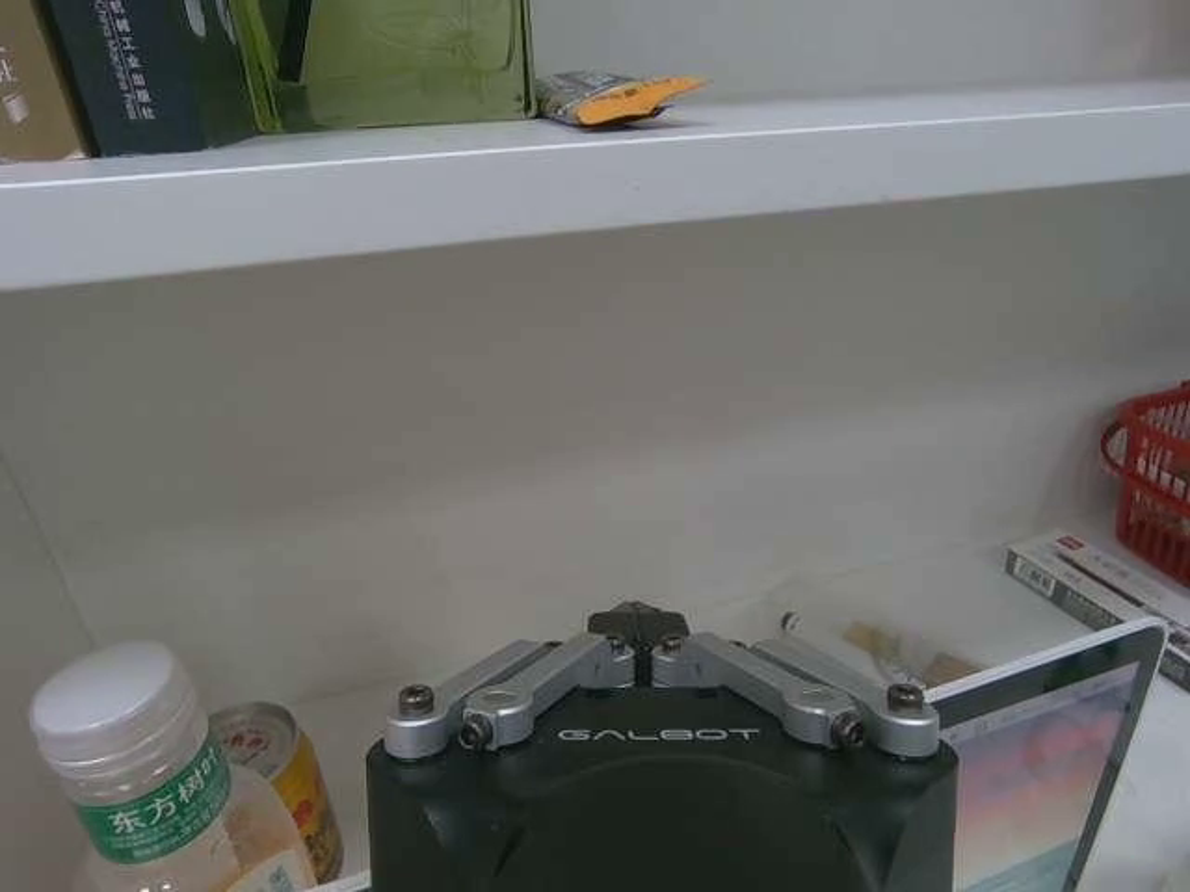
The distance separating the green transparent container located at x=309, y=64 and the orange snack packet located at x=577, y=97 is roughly 95 mm.
